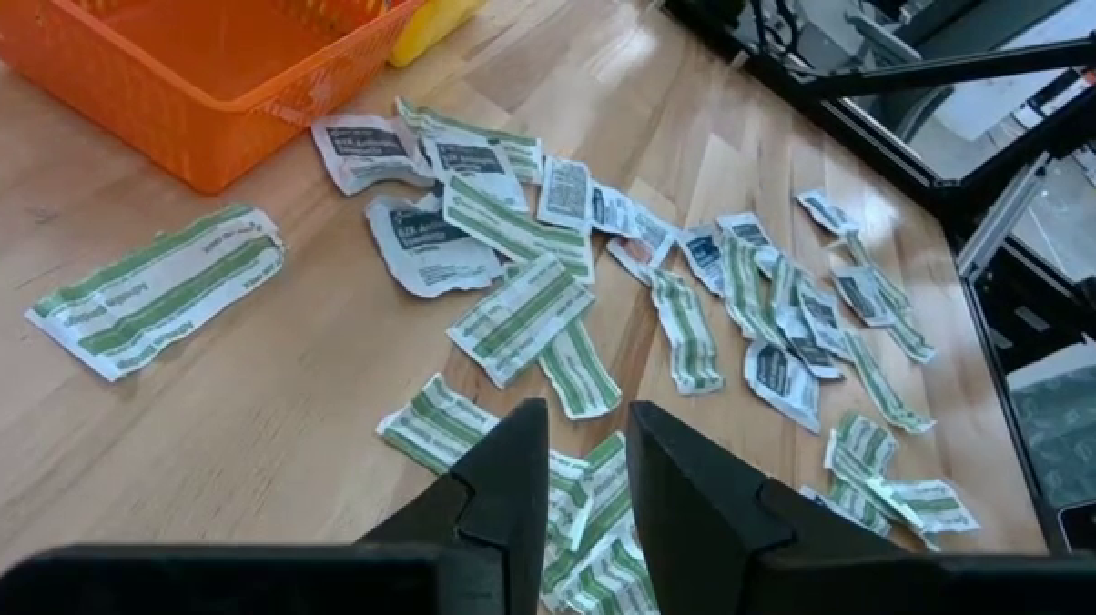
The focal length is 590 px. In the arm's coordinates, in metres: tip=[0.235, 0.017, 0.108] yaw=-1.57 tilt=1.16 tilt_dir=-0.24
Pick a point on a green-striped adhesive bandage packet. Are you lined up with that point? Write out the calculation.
Green-striped adhesive bandage packet: at (135, 308)
Where the gripper would land, going straight down: (392, 610)
Gap right in the picture: about -0.106 m
Gap up in the picture: about 0.079 m
Picture right, in the arm's axes = (cos(yaw), sin(yaw)) = (cos(-1.57), sin(-1.57)) = (0.001, -1.000)
Picture up, in the arm's axes = (-sin(yaw), cos(yaw)) = (1.000, 0.001)
Move = gap right * picture right + gap up * picture up = -0.106 * (0.001, -1.000) + 0.079 * (1.000, 0.001) = (0.079, 0.106) m
New position = tip + move = (0.235, 0.017) + (0.079, 0.106) = (0.314, 0.123) m
Distance to move = sqrt(0.079^2 + 0.106^2) = 0.132 m
Lined up (within 0.02 m)? 0.132 >= 0.02, so no
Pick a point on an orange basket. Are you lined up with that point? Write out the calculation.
Orange basket: at (212, 110)
Where the gripper would land, going straight down: (392, 610)
Gap right in the picture: about -0.102 m
Gap up in the picture: about 0.117 m
Picture right, in the arm's axes = (cos(yaw), sin(yaw)) = (cos(-1.57), sin(-1.57)) = (0.001, -1.000)
Picture up, in the arm's axes = (-sin(yaw), cos(yaw)) = (1.000, 0.001)
Move = gap right * picture right + gap up * picture up = -0.102 * (0.001, -1.000) + 0.117 * (1.000, 0.001) = (0.117, 0.102) m
New position = tip + move = (0.235, 0.017) + (0.117, 0.102) = (0.352, 0.119) m
Distance to move = sqrt(0.117^2 + 0.102^2) = 0.155 m
Lined up (within 0.02 m)? 0.155 >= 0.02, so no
